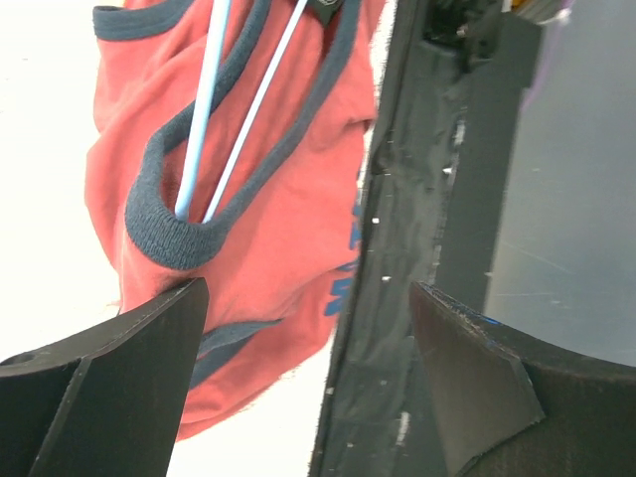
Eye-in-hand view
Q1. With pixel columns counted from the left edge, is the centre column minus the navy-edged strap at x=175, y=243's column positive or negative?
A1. Positive.

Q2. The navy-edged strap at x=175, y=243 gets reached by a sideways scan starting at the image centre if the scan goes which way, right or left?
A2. Left.

